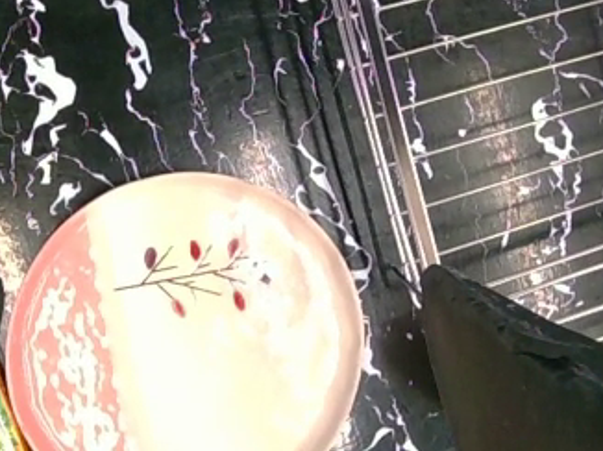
Q1. Would rotating the camera to the left push the large pink plate near x=185, y=341 further from the centre of view?
A1. no

Q2. Nudging the large pink plate near x=185, y=341 so it sits nearer the image's vertical centre line means moving it which way, left or right?
A2. right

